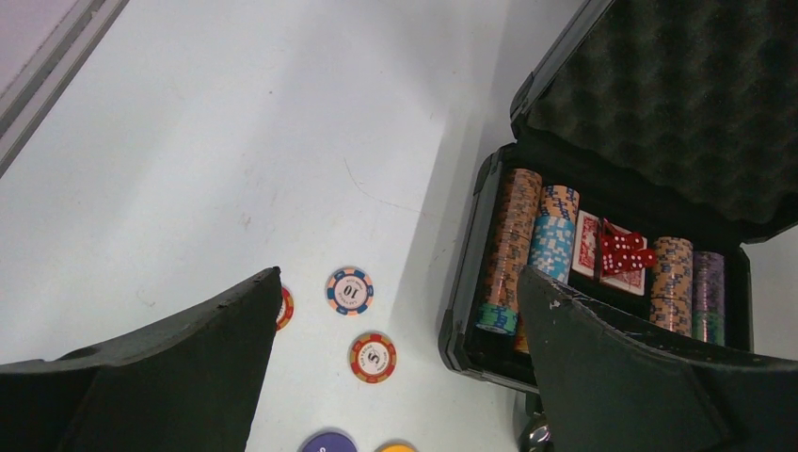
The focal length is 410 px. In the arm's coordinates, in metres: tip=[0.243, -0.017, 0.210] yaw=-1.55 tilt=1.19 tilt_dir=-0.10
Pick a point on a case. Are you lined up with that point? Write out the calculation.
Case: at (655, 105)
Going straight down, the gripper lands at: (329, 319)
Offset right in the picture ≈ 0.261 m
Offset up in the picture ≈ 0.180 m
Picture right, in the arm's axes = (cos(yaw), sin(yaw)) = (cos(-1.55), sin(-1.55)) = (0.021, -1.000)
Picture up, in the arm's axes = (-sin(yaw), cos(yaw)) = (1.000, 0.021)
Move = offset right × picture right + offset up × picture up = 0.261 × (0.021, -1.000) + 0.180 × (1.000, 0.021) = (0.185, -0.257) m
Target = tip + move = (0.243, -0.017) + (0.185, -0.257) = (0.428, -0.274) m
Distance to move = √(0.185² + (-0.257)²) = 0.317 m
Lined up (within 0.02 m)? 0.317 ≥ 0.02, so no
